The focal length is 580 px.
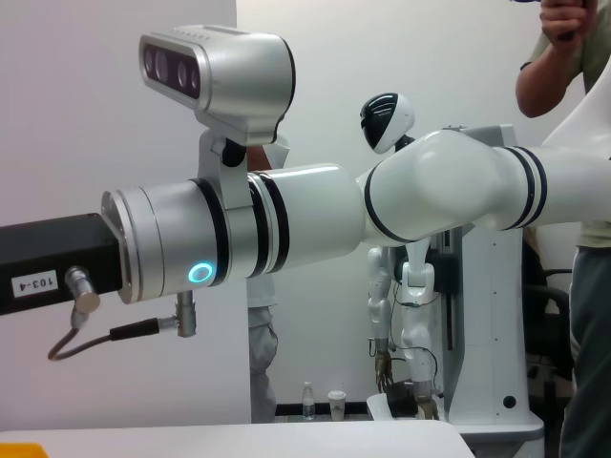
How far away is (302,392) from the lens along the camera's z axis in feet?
9.46

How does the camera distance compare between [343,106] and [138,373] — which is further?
[343,106]

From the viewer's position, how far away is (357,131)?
9.214ft

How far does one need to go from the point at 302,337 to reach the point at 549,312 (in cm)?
113.7

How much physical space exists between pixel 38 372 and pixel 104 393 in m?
0.09

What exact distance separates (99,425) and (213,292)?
0.24m

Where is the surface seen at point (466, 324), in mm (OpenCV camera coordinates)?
(574, 321, 2001)

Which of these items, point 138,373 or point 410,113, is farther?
point 410,113

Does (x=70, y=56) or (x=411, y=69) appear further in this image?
(x=411, y=69)

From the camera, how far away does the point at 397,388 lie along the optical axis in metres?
2.08

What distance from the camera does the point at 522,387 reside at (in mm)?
2034

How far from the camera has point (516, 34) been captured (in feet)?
9.24

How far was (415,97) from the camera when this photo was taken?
2803mm

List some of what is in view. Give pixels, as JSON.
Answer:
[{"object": "person", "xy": [594, 253]}]

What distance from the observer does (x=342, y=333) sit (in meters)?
2.88

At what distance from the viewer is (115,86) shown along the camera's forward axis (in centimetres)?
77.6

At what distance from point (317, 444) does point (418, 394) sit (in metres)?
1.24

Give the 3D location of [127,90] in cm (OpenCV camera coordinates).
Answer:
(-22.7, -18.8, 77.8)
